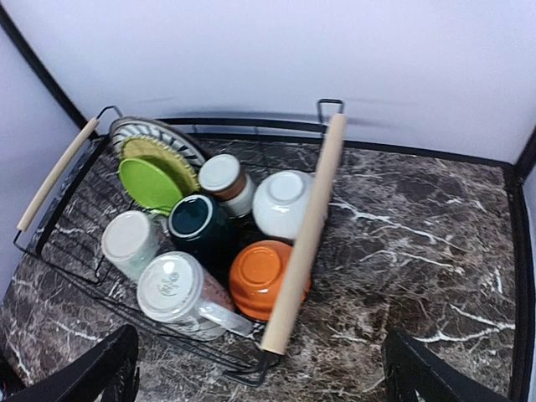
[request] Suppose the image is cut down the middle and the two halves trade places. Would the mug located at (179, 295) then sit in the left-hand half? Format: JSON
[reply] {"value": "no"}
[request] Hit the mug sideways toward the nearest side edge of the frame. Which way is that, left or right? Format: JSON
[reply] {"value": "left"}
